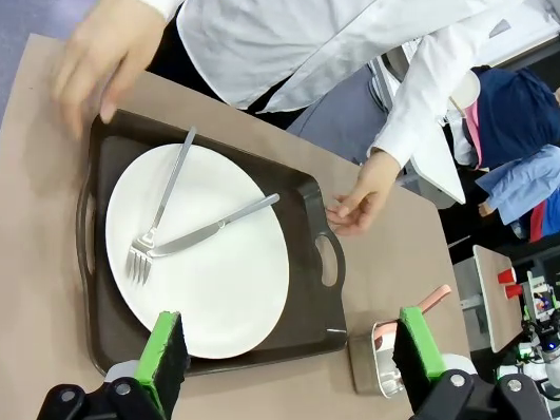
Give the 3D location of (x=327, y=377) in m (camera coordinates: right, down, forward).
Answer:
(0.071, 0.251, 0.535)

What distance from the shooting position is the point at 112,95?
347mm

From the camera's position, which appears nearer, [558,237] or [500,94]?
[500,94]

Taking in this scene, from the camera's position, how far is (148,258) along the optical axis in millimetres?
380

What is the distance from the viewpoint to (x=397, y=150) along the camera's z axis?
0.545 m

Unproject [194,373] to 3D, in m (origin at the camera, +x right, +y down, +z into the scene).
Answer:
(-0.092, 0.174, 0.377)

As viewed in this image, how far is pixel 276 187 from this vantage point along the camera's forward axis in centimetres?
59.9

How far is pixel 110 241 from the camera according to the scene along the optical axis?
0.347 meters

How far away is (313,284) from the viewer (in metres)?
0.583

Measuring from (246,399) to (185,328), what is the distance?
0.402ft

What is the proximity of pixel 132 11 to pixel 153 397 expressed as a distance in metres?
0.342

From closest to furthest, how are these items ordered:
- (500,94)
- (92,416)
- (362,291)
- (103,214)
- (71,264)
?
(92,416)
(71,264)
(103,214)
(362,291)
(500,94)

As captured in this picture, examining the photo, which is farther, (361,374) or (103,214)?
(361,374)

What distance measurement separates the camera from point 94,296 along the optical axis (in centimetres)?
33.2

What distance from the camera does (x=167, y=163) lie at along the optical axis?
0.434 m

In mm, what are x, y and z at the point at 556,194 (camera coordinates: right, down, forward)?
(2246, -130, 2548)

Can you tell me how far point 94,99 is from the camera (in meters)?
0.407

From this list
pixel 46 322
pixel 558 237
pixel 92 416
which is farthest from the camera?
pixel 558 237

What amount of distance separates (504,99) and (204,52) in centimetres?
205.1

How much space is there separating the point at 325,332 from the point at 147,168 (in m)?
0.354

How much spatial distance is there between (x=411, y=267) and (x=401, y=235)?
0.082 metres

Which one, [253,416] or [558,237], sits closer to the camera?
[253,416]

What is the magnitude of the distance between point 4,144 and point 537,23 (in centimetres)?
491.7
